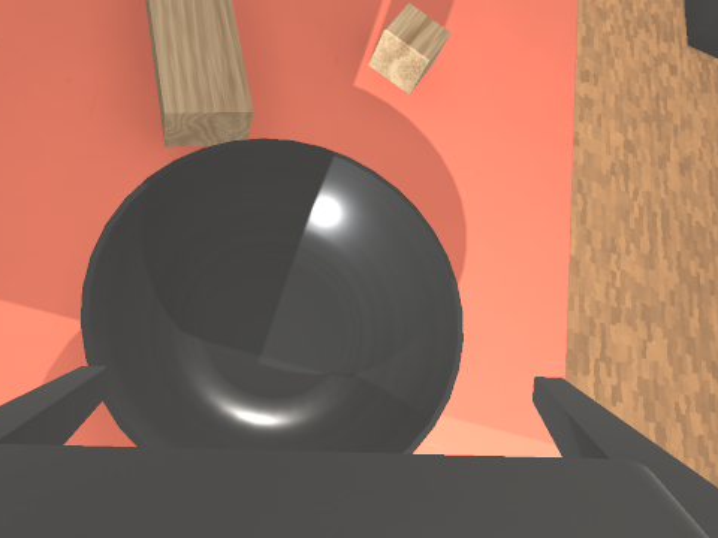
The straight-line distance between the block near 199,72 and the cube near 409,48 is 5 inches.
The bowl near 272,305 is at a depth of 12 inches.
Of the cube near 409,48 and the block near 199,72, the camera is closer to the block.
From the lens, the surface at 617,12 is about 61 inches away.
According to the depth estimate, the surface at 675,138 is 56 inches from the camera.
